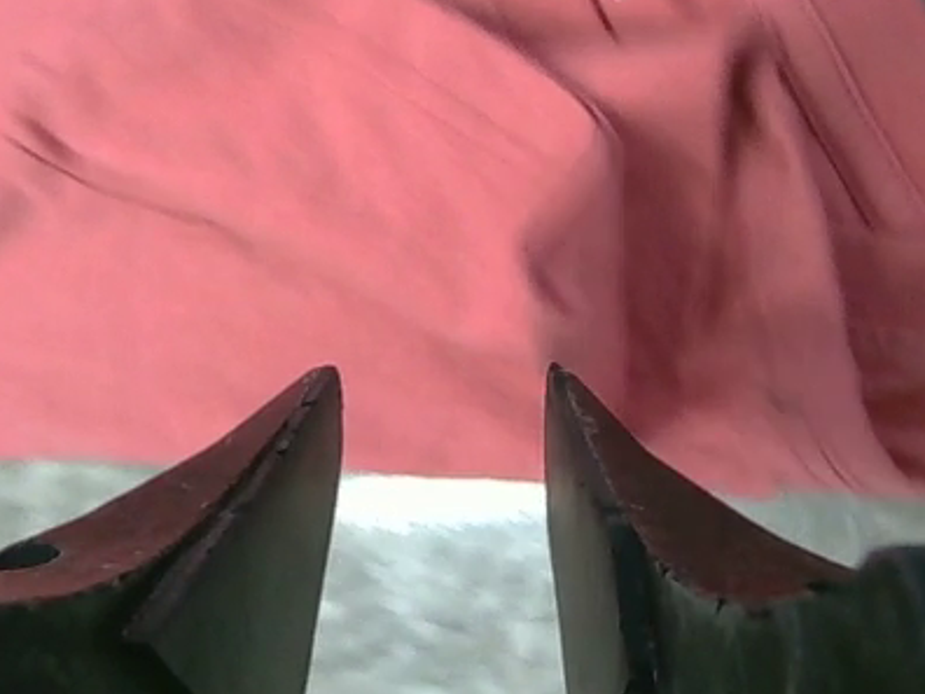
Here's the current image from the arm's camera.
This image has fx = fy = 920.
The red cloth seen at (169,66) sits 14.6cm from the gripper's fingertips.
